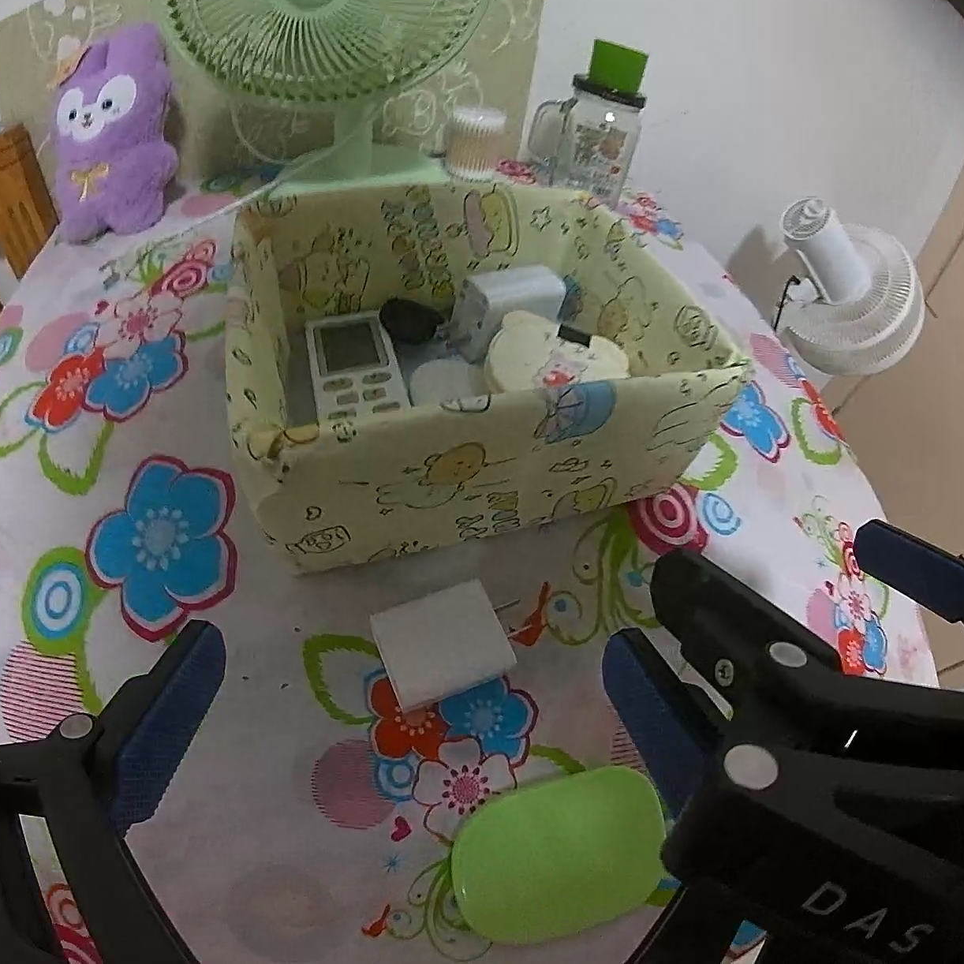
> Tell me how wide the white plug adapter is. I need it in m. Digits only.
0.047
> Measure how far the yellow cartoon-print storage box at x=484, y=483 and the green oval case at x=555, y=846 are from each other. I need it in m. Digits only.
0.146
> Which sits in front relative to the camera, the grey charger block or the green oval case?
green oval case
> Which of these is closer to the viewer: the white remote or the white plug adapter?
white plug adapter
